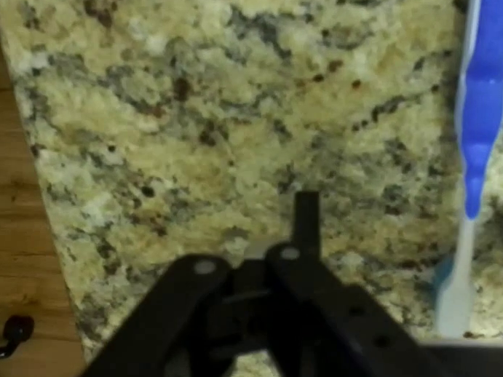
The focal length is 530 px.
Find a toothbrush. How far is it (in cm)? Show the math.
Position in the image: (482, 103)
Edges: (456, 112), (502, 119)
Size in pixels = sqrt((502 - 456)^2 + (119 - 112)^2) = 47 px
Physical size: about 1.2 cm
Distance from the camera = focal length * physical size / size in pixels = 530 * 1.2 / 47 = 13.5 cm
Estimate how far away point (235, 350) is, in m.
0.116
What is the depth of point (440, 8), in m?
0.137
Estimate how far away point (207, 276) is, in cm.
11.1
